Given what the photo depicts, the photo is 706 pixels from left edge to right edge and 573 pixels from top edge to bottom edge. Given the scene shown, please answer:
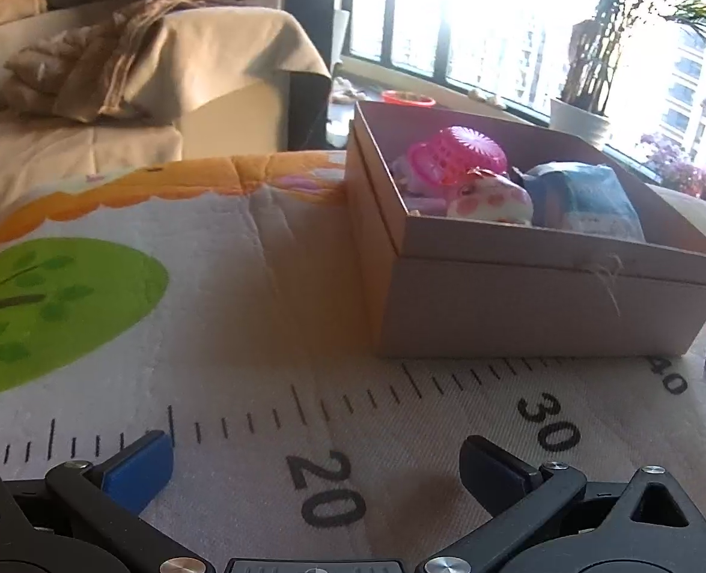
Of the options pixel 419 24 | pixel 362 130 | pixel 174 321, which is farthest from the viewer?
pixel 419 24

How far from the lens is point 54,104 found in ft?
2.262

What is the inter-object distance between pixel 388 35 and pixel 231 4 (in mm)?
2852

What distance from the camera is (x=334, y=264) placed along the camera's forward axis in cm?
25.1

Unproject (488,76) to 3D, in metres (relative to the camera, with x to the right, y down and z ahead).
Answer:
(0.904, -1.384, 2.632)

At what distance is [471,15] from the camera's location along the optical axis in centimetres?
255.2

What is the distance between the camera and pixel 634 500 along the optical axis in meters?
0.068

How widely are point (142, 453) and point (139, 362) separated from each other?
3.00 inches

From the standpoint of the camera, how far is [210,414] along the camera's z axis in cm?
15.8

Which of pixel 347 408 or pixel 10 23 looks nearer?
pixel 347 408

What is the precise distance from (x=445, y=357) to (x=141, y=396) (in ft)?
0.427

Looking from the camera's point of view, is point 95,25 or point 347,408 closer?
point 347,408

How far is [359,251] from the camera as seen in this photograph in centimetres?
25.5

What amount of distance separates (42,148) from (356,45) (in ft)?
11.759

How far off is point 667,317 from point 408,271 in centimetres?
14.8

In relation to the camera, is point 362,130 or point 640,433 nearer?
point 640,433

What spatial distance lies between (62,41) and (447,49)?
104.08 inches

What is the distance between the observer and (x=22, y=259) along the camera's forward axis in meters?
0.225

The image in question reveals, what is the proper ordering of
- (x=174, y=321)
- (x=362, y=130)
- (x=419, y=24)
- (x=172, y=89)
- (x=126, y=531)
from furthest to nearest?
(x=419, y=24) > (x=172, y=89) > (x=362, y=130) > (x=174, y=321) > (x=126, y=531)

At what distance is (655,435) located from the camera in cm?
16.9

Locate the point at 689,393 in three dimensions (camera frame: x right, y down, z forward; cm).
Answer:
(18.9, 5.3, 19.3)

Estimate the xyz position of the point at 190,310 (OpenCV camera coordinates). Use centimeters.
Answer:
(-7.8, 1.1, 20.6)

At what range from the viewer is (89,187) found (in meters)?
0.311
